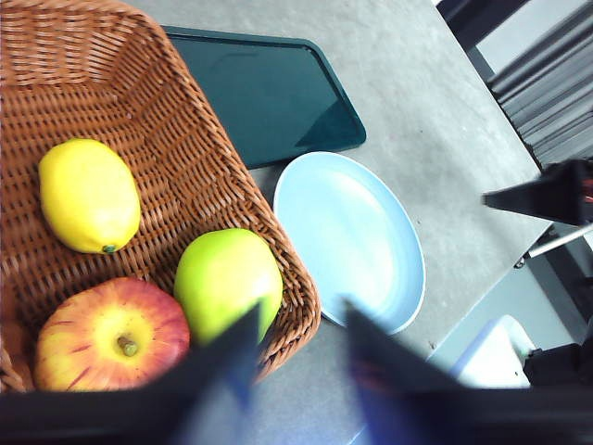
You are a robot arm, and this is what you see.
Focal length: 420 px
> Suppose the lemon is slid to the right in the camera's view while the gripper stays still. Relative to the gripper, is the lemon moving away from it or toward it?
1. away from it 2. toward it
2.
> When the green apple at <228, 284> is pulled away from the lemon, which side of the green apple at <228, 284> goes first, right or left?
1. left 2. right
2.
> Which direction word would guide someone correctly about where the red apple at <111, 335> is relative to the green apple at <228, 284>, right or left?
1. right 2. left
2.
